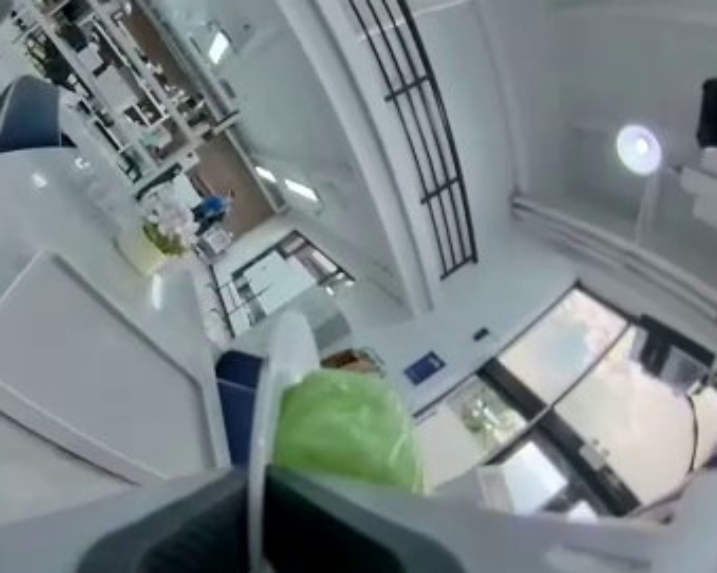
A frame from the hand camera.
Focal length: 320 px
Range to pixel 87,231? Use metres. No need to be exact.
The depth is 0.50 m.
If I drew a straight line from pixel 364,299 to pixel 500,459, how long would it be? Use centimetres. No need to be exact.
About 303 cm, straight-line.
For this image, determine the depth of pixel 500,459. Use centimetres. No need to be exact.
339 cm, roughly.
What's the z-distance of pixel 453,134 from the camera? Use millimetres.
Roughly 4069 mm.
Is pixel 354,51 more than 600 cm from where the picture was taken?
No.
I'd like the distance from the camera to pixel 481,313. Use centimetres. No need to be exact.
Roughly 454 cm.
